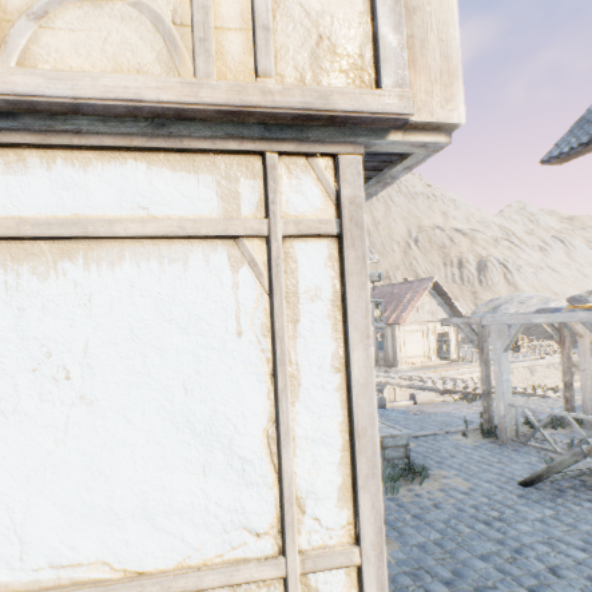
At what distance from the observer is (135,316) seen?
212 cm

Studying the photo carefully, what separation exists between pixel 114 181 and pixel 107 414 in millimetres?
1195

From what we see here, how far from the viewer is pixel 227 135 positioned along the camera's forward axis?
226 cm

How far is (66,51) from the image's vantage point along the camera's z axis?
1.96 metres

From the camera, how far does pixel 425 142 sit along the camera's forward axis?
2.58m

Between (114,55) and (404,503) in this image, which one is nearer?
(114,55)

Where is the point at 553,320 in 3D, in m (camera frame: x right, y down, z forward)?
(5.26, 0.53, 9.40)

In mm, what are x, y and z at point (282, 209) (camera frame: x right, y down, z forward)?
(-87, -475, 2396)

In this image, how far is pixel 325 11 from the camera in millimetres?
2357

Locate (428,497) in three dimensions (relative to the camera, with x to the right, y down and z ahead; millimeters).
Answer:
(2161, 3379, 7226)

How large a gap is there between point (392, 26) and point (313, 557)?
287 centimetres

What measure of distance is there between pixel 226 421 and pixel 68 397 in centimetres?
80

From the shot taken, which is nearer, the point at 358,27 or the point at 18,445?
the point at 18,445

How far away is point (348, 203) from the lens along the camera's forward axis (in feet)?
8.09

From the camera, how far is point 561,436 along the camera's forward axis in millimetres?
10925

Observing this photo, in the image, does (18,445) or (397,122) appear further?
(397,122)

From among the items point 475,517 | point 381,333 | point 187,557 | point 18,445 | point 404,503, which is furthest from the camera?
point 381,333

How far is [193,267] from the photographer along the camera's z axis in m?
2.23

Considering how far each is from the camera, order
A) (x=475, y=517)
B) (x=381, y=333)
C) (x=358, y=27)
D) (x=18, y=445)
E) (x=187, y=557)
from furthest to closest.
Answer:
(x=381, y=333), (x=475, y=517), (x=358, y=27), (x=187, y=557), (x=18, y=445)

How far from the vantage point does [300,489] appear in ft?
7.48

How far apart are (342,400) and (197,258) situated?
1.12 m

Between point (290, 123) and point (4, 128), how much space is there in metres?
1.42

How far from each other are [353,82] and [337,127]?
0.23 metres
